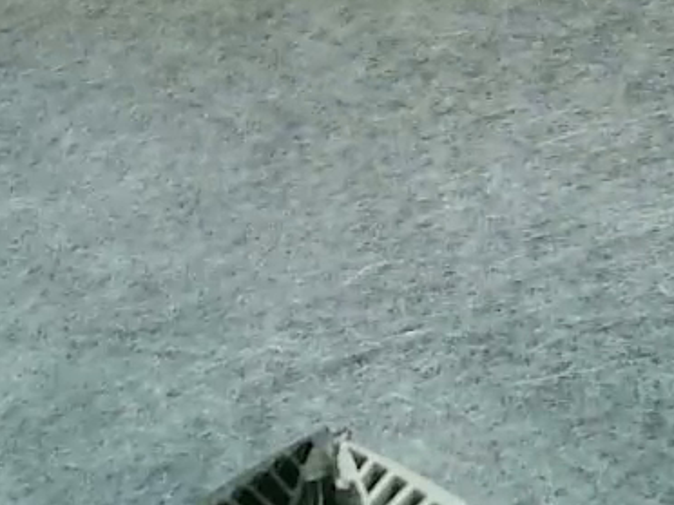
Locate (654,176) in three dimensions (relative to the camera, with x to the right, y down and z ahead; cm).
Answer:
(8.7, -2.1, 22.3)

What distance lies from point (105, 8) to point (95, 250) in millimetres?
129

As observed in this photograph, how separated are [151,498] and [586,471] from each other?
0.10 metres

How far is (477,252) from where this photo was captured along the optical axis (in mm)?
223

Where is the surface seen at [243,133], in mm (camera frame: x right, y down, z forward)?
(-31, -39, 277)

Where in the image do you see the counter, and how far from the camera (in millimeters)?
[348,161], 256 millimeters

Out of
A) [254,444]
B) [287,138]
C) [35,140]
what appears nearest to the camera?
[254,444]

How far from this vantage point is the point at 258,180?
0.858ft

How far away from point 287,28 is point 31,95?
3.91 inches

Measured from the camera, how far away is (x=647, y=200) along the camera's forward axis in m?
0.22

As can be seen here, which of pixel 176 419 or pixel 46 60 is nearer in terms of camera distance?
pixel 176 419

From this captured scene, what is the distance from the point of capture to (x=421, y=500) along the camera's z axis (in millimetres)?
108

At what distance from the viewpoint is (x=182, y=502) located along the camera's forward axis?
0.20m

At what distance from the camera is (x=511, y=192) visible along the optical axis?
0.23m

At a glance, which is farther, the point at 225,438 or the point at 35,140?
the point at 35,140

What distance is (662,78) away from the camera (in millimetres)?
245

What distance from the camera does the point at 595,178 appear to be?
228 millimetres

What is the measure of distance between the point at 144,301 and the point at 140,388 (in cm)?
3.0
